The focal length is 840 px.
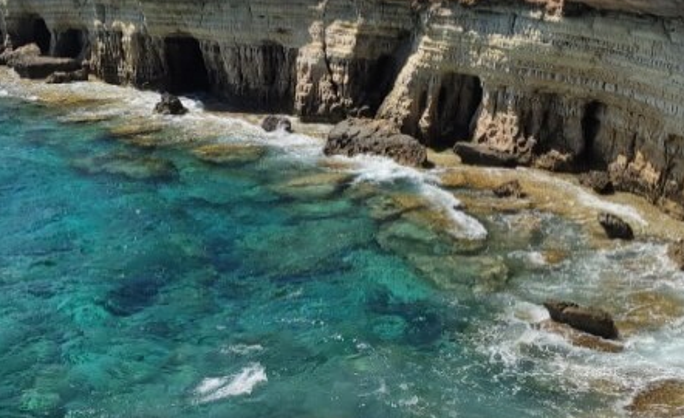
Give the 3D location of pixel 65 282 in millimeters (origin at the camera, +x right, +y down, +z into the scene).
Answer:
(-6528, 1738, 19664)

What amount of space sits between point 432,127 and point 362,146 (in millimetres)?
2545

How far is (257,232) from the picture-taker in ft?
74.2

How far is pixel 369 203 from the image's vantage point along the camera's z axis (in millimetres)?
24156

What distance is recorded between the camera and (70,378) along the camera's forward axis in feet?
51.3

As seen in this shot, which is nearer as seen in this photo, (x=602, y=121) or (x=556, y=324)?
(x=556, y=324)

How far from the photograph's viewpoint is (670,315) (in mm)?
17526

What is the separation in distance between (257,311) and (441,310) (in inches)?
157

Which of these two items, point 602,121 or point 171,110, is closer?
point 602,121

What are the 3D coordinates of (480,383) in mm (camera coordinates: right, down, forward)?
(2518, 3175, 15301)

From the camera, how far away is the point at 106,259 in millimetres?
21040

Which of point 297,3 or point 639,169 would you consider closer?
point 639,169

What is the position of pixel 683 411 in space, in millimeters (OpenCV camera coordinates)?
(5728, 3398, 14189)

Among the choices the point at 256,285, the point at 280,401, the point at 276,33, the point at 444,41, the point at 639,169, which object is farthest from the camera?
the point at 276,33

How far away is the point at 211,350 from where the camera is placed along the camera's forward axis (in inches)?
657

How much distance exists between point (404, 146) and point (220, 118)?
9.58 metres

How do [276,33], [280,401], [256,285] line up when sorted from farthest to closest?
[276,33], [256,285], [280,401]

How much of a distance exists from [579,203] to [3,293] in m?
15.1

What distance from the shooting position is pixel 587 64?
24119 mm

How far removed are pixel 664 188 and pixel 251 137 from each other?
1466 cm

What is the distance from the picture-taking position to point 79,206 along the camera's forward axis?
2468 centimetres

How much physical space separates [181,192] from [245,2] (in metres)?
11.0

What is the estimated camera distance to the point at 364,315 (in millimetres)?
18031
